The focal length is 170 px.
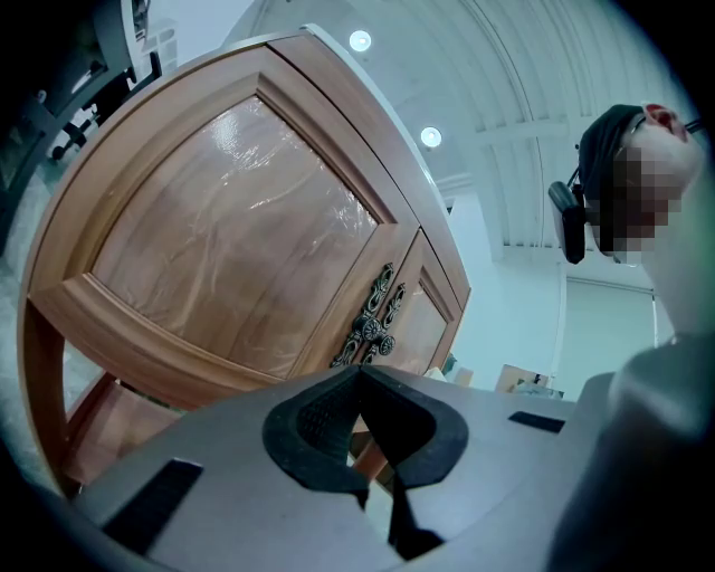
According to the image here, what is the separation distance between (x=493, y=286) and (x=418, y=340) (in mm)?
3090

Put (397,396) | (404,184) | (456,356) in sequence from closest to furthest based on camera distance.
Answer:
(397,396)
(404,184)
(456,356)

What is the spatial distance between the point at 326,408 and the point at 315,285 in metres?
0.097

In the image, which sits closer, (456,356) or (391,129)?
(391,129)

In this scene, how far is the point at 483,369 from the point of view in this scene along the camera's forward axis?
6.309ft

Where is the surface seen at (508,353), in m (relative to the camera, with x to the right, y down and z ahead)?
(2.113, 0.959, 1.806)

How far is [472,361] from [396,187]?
279.1cm

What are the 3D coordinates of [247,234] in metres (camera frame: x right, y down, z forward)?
(-0.079, -0.037, 0.106)

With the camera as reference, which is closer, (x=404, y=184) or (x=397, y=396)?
(x=397, y=396)

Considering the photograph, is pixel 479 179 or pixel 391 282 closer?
pixel 391 282

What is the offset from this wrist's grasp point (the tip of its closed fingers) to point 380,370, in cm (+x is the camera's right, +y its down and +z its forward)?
(0.6, -0.2, -1.5)

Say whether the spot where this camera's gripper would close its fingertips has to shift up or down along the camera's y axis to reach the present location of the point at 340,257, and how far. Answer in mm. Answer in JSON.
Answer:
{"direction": "up", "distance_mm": 79}

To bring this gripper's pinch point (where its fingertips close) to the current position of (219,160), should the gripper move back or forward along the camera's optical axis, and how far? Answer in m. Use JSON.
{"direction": "back", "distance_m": 0.027}

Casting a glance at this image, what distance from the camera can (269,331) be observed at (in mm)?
124

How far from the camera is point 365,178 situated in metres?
0.156

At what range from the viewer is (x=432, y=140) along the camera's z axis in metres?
3.374

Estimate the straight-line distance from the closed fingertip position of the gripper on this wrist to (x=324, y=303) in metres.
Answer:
0.067

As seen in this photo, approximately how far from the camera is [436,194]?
0.241m

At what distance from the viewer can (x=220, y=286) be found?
0.324 feet

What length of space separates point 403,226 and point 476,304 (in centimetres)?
301.6

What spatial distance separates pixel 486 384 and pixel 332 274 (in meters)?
2.775

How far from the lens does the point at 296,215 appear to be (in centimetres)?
12.7

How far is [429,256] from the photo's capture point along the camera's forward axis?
0.244m

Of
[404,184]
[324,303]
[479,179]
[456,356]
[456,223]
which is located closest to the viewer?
[324,303]

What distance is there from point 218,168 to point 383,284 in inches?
7.03

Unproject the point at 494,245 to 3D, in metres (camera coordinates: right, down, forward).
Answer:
(2.357, -0.692, 2.421)

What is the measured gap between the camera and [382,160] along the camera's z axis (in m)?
0.165
